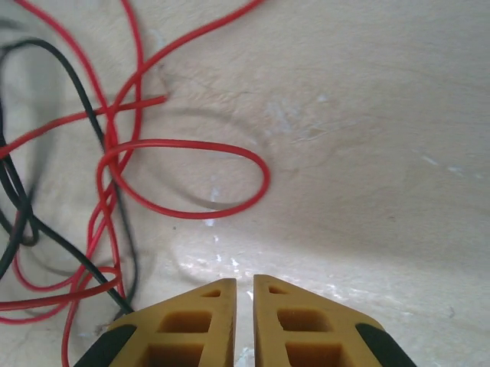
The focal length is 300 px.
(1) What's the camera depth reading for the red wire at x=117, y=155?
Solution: ~14.1 centimeters
